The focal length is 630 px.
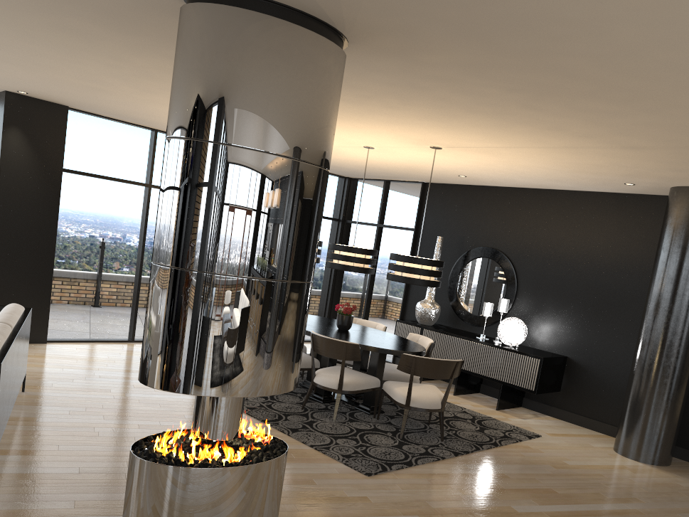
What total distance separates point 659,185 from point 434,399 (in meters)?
3.13

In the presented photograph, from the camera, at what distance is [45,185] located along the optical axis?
23.4 feet

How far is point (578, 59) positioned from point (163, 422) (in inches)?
107

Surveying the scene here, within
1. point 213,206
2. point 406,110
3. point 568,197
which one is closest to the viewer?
point 213,206

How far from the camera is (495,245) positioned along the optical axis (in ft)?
27.5

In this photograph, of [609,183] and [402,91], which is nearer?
[402,91]

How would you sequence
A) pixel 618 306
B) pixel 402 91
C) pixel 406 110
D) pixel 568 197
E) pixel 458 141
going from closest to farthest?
pixel 402 91, pixel 406 110, pixel 458 141, pixel 618 306, pixel 568 197

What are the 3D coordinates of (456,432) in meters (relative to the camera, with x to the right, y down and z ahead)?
(1.12, 1.73, 6.16)

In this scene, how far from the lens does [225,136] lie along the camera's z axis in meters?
2.92

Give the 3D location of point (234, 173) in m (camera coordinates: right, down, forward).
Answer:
(-0.50, -0.39, 2.94)

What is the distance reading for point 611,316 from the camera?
7183 millimetres

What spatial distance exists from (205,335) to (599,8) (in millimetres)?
2131

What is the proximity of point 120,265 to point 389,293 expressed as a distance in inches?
154

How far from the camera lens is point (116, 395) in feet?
18.8

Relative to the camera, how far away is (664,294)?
6168mm

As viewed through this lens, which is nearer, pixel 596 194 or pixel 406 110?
pixel 406 110

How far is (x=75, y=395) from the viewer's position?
5.50 m

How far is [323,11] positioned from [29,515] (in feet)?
9.85

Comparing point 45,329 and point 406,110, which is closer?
point 406,110

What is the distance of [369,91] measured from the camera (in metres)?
4.35

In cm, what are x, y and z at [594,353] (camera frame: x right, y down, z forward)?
(291, 111, 727)

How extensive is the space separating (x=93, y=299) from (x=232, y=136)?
220 inches

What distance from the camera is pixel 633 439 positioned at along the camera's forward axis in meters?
6.20
